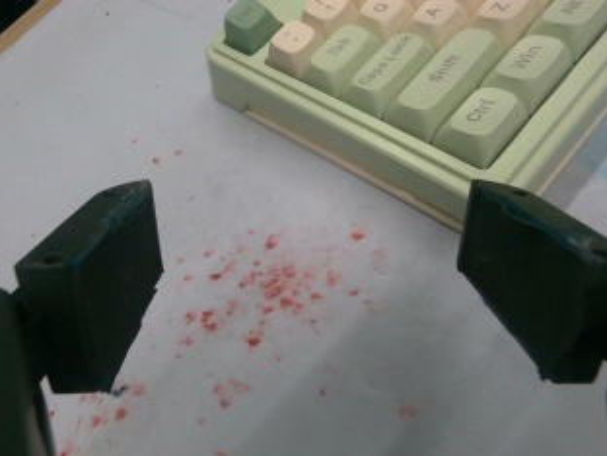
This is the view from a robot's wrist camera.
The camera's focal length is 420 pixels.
open gripper how much for the Ctrl key at x=489, y=117?
Answer:
Maybe 2.3 cm.
Where along the depth axis is the Ctrl key at x=489, y=117, counting from the camera?
Answer:
Somewhere near 11.9 cm.
